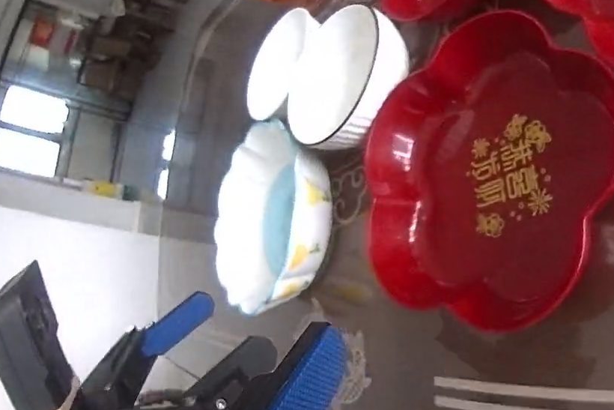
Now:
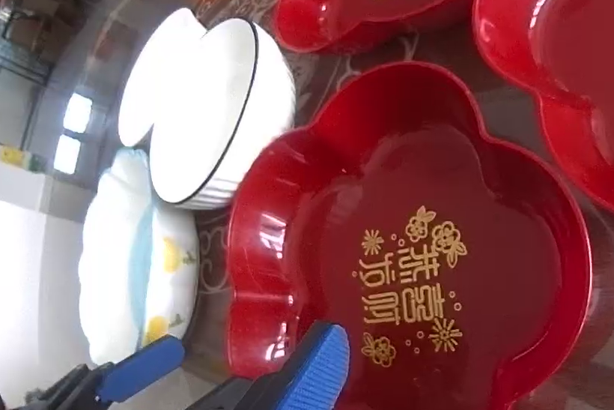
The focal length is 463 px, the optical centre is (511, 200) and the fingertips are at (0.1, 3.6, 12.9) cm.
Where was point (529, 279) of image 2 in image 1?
[597, 146]
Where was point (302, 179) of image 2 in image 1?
[424, 107]
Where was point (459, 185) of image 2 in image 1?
[541, 92]
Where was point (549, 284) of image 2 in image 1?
[611, 148]
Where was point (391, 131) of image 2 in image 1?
[487, 63]
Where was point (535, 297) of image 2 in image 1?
[602, 158]
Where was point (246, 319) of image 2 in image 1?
[383, 221]
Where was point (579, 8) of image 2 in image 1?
out of view
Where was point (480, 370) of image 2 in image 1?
[566, 221]
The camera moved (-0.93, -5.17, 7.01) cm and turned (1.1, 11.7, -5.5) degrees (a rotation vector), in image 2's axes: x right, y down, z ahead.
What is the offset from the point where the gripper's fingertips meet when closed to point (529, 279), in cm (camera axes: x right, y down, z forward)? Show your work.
Same point in image 1: (597, 146)
Lens distortion: small
With the camera's turn undone = (597, 146) rotated by (-1.1, -11.7, 5.5) degrees = (506, 160)
Disparity in y = 160 - 279 = -119 px
Pixels from centre = 160 - 200 = -40 px
Depth = (focal length * move down - pixels from centre * move ahead) / disparity = (463 * (-5.17) - (-40) * 7.01) / (-119) = (-2393.71 - (-280.4)) / (-119) = -2113.31 / (-119) = 17.8 cm
Right of the camera = (x - centre x) * depth / focal length = (529 - 511) * 17.8 / 463 = 0.7 cm
Down from the camera = (y - centre y) * depth / focal length = (279 - 200) * 17.8 / 463 = 3.0 cm
Offset = (right, down, depth) - fingertips = (0.7, 3.0, 17.8) - (0.1, 3.6, 12.9) = (0.6, -0.6, 4.9) cm
Would the fingertips close on that exact spot? no
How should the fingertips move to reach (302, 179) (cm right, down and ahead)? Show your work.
Same point in image 1: (424, 107)
Lens distortion: large, but it has little effect on this depth
With the camera's turn undone = (424, 107) rotated by (-1.1, -11.7, 5.5) degrees = (331, 98)
Disparity in y = 98 - 179 = -81 px
Pixels from centre = 98 - 200 = -102 px
Depth = (focal length * move down - pixels from centre * move ahead) / disparity = (463 * (-5.17) - (-102) * 7.01) / (-81) = (-2393.71 - (-715.02)) / (-81) = -1678.69 / (-81) = 20.7 cm
Right of the camera: about -10.1 cm
Down from the camera: about -1.0 cm
Offset = (right, down, depth) - fingertips = (-10.1, -1.0, 20.7) - (0.1, 3.6, 12.9) = (-10.2, -4.6, 7.8) cm
Would the fingertips close on that exact spot? no
